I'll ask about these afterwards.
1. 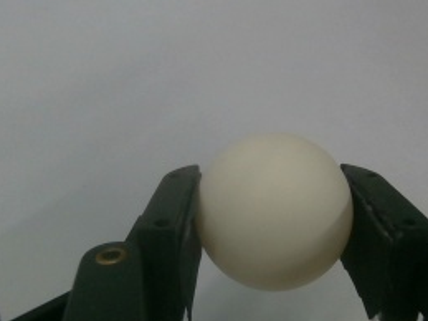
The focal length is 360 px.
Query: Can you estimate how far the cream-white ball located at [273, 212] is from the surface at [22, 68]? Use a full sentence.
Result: The estimated distance from the cream-white ball located at [273, 212] to the surface at [22, 68] is 18.7 centimeters.
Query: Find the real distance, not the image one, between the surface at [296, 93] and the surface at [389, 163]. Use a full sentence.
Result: The estimated distance from the surface at [389, 163] to the surface at [296, 93] is 6.8 centimeters.
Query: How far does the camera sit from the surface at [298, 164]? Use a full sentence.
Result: The range from the camera to the surface at [298, 164] is 7.3 centimeters.
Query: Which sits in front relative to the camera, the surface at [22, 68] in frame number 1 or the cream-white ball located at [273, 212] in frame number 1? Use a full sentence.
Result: For the surface at [22, 68] in frame number 1 versus the cream-white ball located at [273, 212] in frame number 1, closer to the camera is the cream-white ball located at [273, 212] in frame number 1.
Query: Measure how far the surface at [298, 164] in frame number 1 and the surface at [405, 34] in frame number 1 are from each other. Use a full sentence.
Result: Taking depth into account, the surface at [298, 164] in frame number 1 and the surface at [405, 34] in frame number 1 are 24.7 centimeters apart.
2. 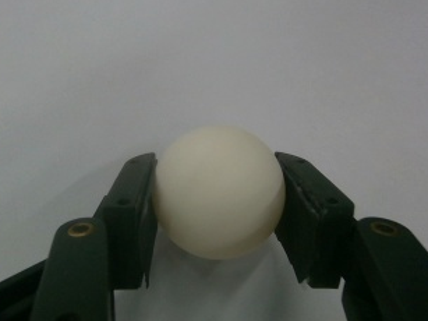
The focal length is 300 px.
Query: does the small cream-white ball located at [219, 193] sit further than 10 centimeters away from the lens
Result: no
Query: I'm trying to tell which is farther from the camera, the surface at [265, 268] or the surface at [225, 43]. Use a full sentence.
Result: Ranking the surface at [265, 268] and the surface at [225, 43] by depth, the farther comes out as the surface at [225, 43].
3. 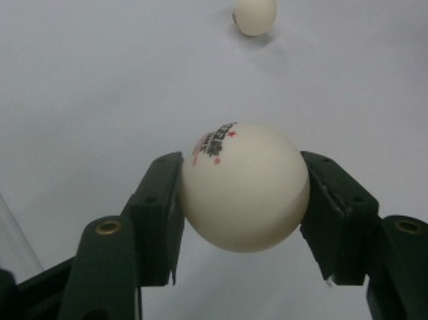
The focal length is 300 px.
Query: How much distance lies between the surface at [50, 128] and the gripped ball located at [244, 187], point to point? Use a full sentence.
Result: The segment joining the surface at [50, 128] and the gripped ball located at [244, 187] has a length of 18.3 centimeters.
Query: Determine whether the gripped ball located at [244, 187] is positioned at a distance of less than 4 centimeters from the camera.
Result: no
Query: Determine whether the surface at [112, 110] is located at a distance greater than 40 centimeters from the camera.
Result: no
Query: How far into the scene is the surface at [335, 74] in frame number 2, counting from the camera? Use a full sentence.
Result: The estimated depth of the surface at [335, 74] in frame number 2 from the camera is 17.4 centimeters.
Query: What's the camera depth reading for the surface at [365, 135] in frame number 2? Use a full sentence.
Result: The camera is separated from the surface at [365, 135] in frame number 2 by 15.4 centimeters.
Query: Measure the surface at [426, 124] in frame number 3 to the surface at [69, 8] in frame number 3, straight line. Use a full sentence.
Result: The direct distance between the surface at [426, 124] in frame number 3 and the surface at [69, 8] in frame number 3 works out to 33.5 centimeters.
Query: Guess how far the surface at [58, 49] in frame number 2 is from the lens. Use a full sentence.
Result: In camera coordinates, the surface at [58, 49] in frame number 2 has a depth of 14.4 centimeters.
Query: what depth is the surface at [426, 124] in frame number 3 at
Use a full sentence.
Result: The surface at [426, 124] in frame number 3 lies at roughly 26.7 centimeters from the camera.
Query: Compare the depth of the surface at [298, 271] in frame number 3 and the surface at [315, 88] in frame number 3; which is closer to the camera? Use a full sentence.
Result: Comparing how far the surface at [298, 271] in frame number 3 and the surface at [315, 88] in frame number 3 are from the camera, the nearer is the surface at [298, 271] in frame number 3.
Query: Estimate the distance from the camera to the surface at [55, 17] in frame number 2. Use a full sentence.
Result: The distance between the lens and the surface at [55, 17] in frame number 2 is 15.5 centimeters.
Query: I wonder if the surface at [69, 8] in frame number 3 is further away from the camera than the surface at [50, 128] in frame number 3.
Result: yes
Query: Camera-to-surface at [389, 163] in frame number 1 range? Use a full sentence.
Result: The range from the camera to the surface at [389, 163] in frame number 1 is 20.1 centimeters.
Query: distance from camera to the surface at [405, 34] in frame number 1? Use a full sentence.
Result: The surface at [405, 34] in frame number 1 sits 26.3 centimeters from the camera.
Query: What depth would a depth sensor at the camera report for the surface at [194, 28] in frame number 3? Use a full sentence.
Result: Along the camera's viewing axis, the surface at [194, 28] in frame number 3 is 27.7 centimeters out.
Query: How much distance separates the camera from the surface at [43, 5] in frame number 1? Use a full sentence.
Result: In camera coordinates, the surface at [43, 5] in frame number 1 has a depth of 22.9 centimeters.
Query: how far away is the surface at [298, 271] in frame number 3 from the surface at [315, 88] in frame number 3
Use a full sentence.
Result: The straight-line distance between the surface at [315, 88] in frame number 3 and the surface at [298, 271] in frame number 3 is 15.9 centimeters.
